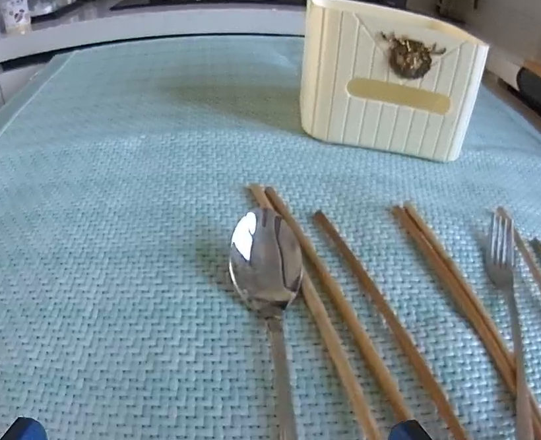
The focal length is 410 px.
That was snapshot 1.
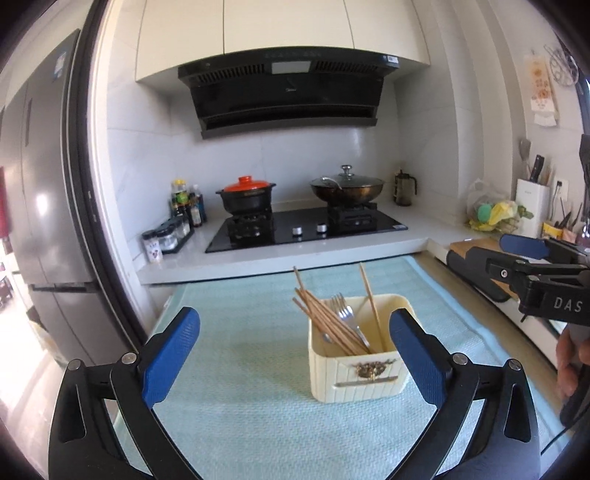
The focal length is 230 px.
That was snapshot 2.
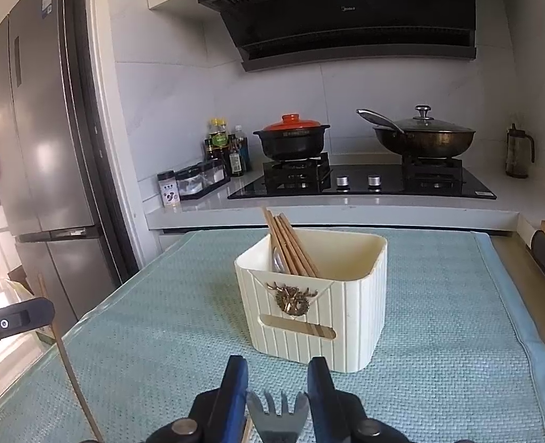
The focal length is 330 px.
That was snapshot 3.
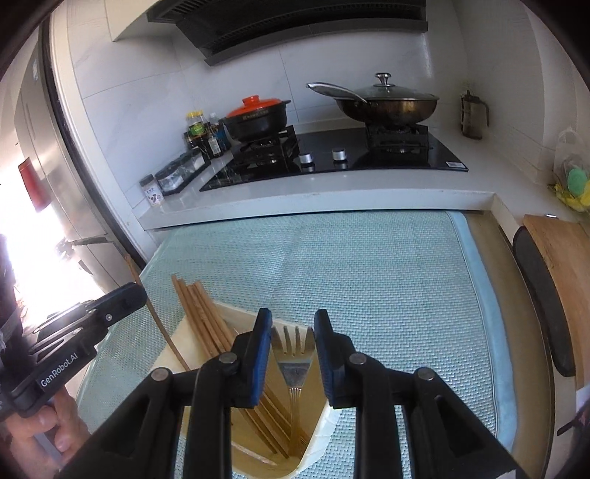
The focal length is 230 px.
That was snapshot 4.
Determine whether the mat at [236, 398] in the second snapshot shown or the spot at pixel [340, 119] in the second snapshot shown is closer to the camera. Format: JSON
{"estimate": "mat at [236, 398] in the second snapshot shown"}
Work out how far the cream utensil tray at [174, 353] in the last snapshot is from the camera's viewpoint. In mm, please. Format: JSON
{"estimate_mm": 184}
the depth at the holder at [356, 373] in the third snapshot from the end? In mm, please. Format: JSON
{"estimate_mm": 255}
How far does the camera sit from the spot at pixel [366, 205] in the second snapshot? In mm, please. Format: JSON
{"estimate_mm": 901}
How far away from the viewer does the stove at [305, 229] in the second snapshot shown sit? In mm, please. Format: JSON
{"estimate_mm": 859}
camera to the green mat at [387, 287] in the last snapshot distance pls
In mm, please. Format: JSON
{"estimate_mm": 316}
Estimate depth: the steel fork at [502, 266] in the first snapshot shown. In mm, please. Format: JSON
{"estimate_mm": 254}
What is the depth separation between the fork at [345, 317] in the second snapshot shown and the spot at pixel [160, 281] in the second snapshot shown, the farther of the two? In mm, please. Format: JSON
{"estimate_mm": 310}
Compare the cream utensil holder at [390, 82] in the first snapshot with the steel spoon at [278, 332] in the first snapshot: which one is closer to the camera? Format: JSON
{"estimate": "steel spoon"}
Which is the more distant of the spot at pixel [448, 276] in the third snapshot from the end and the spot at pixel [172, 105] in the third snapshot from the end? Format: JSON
{"estimate": "spot at pixel [172, 105] in the third snapshot from the end"}
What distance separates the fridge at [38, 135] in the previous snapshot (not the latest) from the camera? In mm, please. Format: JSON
{"estimate_mm": 942}
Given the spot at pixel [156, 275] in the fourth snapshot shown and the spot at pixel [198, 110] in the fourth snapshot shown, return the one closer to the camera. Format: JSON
{"estimate": "spot at pixel [156, 275] in the fourth snapshot shown"}
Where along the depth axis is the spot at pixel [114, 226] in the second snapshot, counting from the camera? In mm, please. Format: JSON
{"estimate_mm": 539}
